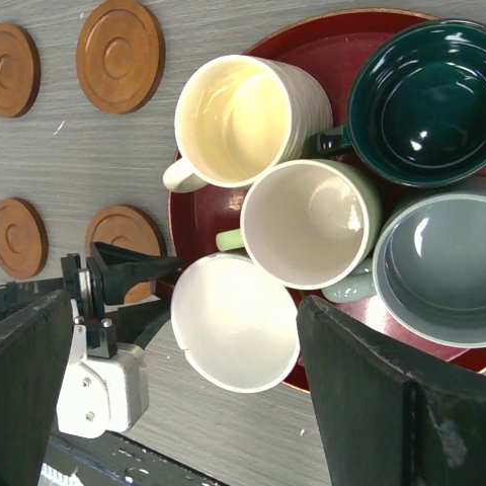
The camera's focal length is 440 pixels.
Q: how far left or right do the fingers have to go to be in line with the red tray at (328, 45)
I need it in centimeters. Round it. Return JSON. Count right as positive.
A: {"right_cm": 11}
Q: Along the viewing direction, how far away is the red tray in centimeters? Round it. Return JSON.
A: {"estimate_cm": 34}
